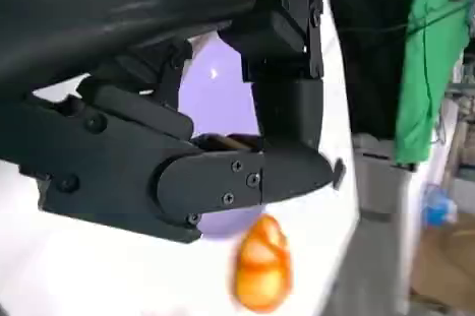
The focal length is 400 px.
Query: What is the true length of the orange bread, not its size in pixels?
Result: 10.3 cm
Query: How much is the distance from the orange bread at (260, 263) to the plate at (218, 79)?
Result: 20.4 cm
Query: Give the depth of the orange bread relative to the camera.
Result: 42.7 cm
